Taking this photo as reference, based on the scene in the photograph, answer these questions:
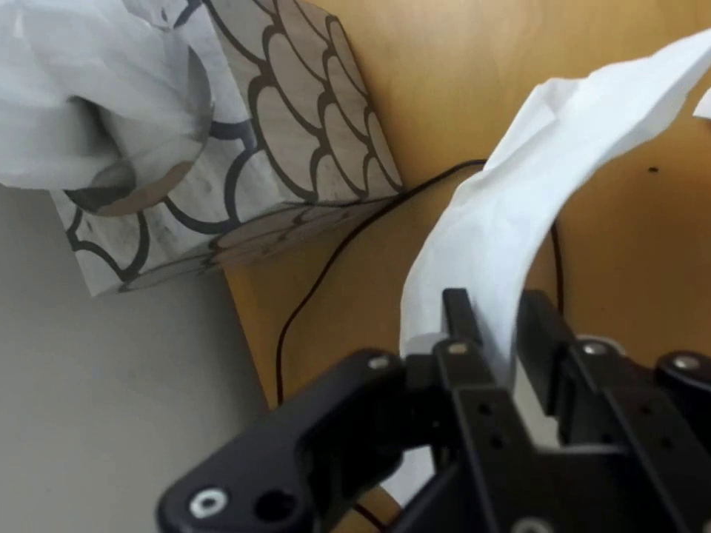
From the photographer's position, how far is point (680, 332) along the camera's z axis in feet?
0.873

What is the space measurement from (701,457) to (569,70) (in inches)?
9.23

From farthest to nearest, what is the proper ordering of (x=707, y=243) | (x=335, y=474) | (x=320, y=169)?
1. (x=707, y=243)
2. (x=320, y=169)
3. (x=335, y=474)

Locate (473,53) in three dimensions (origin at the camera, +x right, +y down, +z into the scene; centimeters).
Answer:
(6.4, -11.5, 28.9)

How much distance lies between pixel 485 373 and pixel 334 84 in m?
0.202

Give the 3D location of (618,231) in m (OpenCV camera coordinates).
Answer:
(0.135, -0.018, 0.271)

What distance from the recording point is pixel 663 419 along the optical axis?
0.091m

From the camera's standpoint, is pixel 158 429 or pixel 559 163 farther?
pixel 158 429

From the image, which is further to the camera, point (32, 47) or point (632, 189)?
point (632, 189)

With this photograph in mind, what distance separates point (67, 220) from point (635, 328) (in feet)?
0.920

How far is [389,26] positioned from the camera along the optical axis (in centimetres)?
30.6

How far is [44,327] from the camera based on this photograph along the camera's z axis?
29.7 cm

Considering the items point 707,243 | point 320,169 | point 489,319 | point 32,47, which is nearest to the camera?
point 489,319

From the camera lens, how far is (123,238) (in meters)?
0.234

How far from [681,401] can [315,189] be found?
15.3 cm

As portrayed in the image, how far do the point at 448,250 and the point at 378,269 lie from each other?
0.479ft

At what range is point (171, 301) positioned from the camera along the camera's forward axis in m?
0.371

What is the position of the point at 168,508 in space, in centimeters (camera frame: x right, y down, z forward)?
(-2.7, 3.5, 8.2)

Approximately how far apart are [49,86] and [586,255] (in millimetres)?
247

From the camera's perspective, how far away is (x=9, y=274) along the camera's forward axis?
0.291 m

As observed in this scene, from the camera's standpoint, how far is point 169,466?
1.100ft

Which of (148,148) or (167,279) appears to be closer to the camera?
(148,148)

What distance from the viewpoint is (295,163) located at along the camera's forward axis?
0.709 ft
